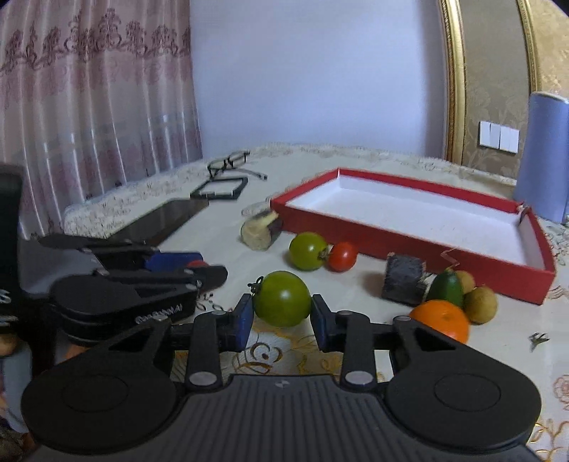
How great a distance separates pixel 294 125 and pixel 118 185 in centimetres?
83.1

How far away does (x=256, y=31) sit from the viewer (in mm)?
967

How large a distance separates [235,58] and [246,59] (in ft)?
0.22

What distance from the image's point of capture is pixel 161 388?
0.162 feet

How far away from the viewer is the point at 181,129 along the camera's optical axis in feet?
4.25

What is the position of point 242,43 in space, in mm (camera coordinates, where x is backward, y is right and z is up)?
(-1025, -189, 933)

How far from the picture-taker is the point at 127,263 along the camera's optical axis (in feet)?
0.60

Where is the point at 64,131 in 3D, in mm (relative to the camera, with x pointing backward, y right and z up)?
(-720, -850, 416)

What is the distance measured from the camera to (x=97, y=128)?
2.793 ft

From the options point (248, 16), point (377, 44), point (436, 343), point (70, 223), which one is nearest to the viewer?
point (436, 343)

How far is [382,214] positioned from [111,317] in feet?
1.05

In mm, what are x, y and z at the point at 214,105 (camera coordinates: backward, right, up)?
(-1241, -348, 689)

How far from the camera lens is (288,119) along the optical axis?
1.12m

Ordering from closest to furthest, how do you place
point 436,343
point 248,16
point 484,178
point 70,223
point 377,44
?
point 436,343 < point 70,223 < point 484,178 < point 377,44 < point 248,16

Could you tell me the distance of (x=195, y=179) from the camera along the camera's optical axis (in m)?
0.56

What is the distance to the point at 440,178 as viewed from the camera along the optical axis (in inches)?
19.04

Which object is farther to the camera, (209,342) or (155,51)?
(155,51)

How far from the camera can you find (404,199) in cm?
37.2

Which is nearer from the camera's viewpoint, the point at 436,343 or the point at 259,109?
the point at 436,343

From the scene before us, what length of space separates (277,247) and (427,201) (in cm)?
24.3

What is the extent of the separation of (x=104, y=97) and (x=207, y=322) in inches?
46.64

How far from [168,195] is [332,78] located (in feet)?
2.85
